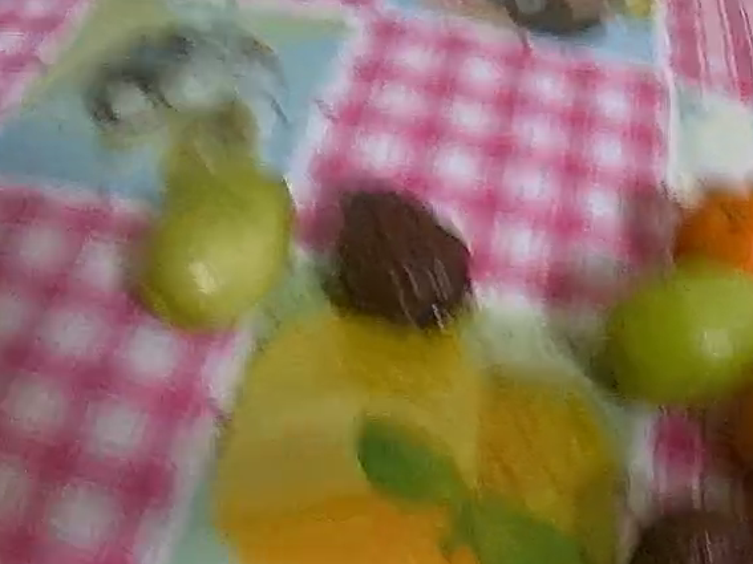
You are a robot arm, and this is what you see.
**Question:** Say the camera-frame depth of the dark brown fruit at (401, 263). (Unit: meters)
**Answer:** 0.215 m

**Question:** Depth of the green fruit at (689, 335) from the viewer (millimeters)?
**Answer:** 202 mm

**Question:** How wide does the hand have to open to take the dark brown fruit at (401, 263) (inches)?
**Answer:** 1.5 in

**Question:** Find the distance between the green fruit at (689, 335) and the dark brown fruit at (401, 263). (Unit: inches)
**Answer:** 3.1 in

